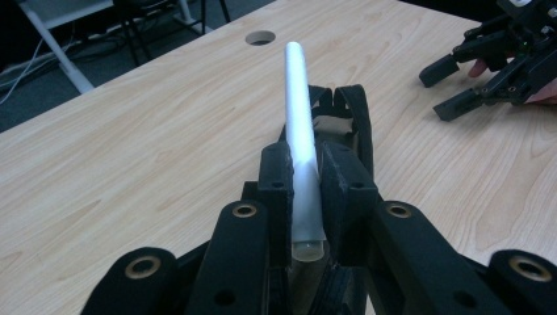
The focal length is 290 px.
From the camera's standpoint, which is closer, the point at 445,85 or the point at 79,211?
the point at 79,211

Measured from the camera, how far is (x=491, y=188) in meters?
0.256

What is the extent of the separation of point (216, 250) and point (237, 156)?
0.244 metres

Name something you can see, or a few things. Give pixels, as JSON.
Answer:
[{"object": "barrel", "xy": [298, 124]}, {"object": "case", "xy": [348, 114]}]

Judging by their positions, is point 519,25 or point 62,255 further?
point 519,25

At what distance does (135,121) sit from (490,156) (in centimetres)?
39.5

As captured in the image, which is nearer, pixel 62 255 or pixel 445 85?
pixel 62 255

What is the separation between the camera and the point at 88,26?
1768mm

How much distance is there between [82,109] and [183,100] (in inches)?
5.40

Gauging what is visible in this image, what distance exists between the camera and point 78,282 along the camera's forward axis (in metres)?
0.228

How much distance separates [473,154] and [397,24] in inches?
10.89

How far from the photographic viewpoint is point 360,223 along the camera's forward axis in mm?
79

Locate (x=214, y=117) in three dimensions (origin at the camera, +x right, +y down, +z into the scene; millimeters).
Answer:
(-77, -49, 346)

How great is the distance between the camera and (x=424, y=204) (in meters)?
0.251

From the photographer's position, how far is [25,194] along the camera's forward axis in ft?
0.953

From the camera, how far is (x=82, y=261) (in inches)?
9.42

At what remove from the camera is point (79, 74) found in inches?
59.67

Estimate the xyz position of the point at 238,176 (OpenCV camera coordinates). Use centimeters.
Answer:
(-4.0, 1.9, 28.6)
